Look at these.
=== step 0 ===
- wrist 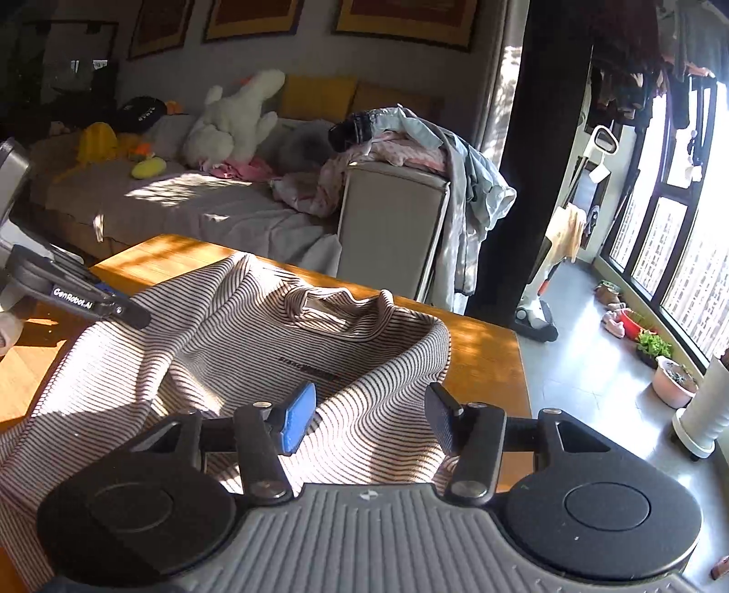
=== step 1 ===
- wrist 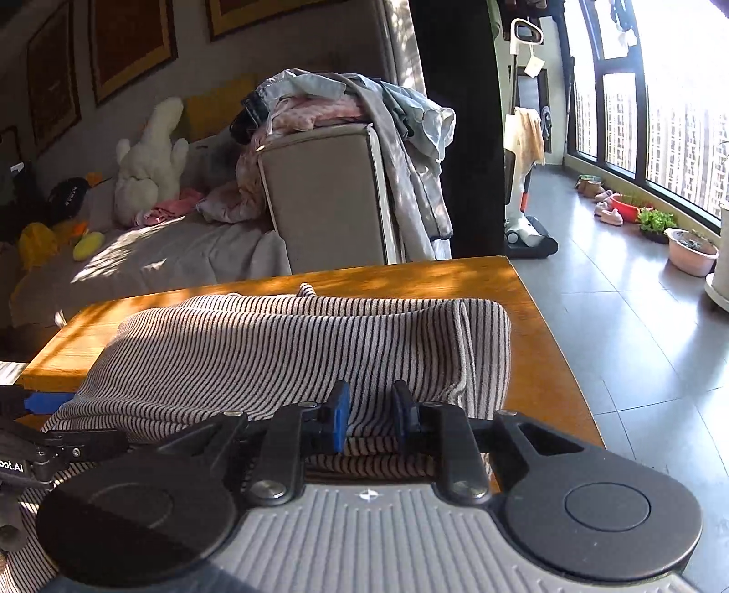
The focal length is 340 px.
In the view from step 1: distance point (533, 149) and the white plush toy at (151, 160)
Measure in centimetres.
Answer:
163
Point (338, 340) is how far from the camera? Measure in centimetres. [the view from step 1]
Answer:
17
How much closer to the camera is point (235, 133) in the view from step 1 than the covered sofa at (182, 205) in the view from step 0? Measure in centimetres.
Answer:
22
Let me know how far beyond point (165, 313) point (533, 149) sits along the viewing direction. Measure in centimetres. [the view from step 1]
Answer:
102
